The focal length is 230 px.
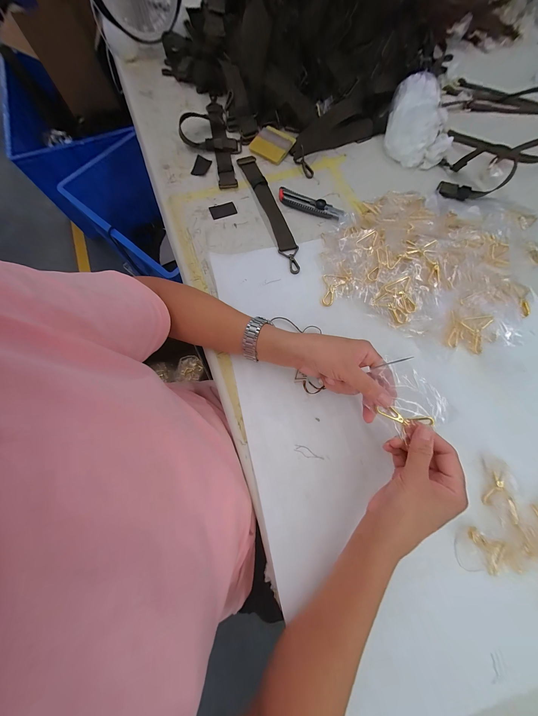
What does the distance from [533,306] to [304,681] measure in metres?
0.651

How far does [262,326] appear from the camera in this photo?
1.086ft

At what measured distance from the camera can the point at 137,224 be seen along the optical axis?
118.3cm

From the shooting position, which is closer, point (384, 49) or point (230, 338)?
point (230, 338)

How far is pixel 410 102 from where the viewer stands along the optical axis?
50.2cm

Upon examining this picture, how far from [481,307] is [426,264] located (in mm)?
121

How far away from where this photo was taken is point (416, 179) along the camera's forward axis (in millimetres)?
544

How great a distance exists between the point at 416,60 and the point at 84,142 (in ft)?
3.888

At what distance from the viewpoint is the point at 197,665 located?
19.7 centimetres

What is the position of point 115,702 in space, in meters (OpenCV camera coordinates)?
(-0.092, 0.207, 0.137)

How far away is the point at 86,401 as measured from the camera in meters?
0.181

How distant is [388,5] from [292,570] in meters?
1.069

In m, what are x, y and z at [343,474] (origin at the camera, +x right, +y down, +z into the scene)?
(0.110, 0.172, 0.340)

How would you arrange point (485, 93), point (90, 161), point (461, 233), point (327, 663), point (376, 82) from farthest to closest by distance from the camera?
point (90, 161) → point (485, 93) → point (376, 82) → point (461, 233) → point (327, 663)

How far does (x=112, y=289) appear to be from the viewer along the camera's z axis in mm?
267

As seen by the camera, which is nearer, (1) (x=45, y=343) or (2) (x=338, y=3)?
(1) (x=45, y=343)

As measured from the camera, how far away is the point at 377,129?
54.5 centimetres

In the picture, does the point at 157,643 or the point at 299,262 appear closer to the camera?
the point at 157,643

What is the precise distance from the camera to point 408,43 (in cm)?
52.0

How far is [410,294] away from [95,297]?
0.462m

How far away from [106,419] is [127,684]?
168 millimetres

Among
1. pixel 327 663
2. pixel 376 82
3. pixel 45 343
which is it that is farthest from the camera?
pixel 376 82

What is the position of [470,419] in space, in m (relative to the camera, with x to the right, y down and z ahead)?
(0.331, 0.101, 0.377)
